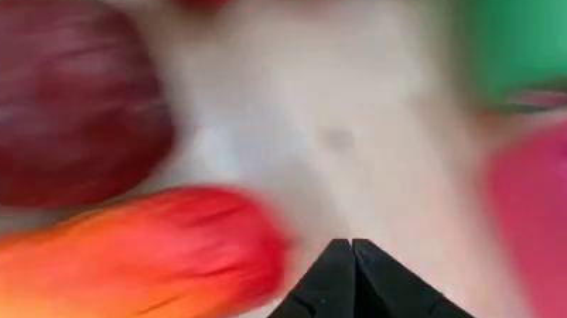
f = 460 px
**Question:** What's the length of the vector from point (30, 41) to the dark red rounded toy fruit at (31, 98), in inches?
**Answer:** 0.7 inches

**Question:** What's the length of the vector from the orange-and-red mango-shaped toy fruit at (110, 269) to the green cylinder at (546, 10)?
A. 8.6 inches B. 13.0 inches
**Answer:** A. 8.6 inches

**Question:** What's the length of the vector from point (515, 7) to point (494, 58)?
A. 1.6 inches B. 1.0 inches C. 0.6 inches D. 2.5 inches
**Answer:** B. 1.0 inches

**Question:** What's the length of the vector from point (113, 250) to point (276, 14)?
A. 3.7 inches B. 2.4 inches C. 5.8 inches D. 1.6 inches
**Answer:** C. 5.8 inches

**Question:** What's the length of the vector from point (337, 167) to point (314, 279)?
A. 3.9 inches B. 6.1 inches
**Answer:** B. 6.1 inches

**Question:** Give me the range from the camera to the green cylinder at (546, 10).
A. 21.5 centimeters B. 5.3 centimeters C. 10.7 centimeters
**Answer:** A. 21.5 centimeters

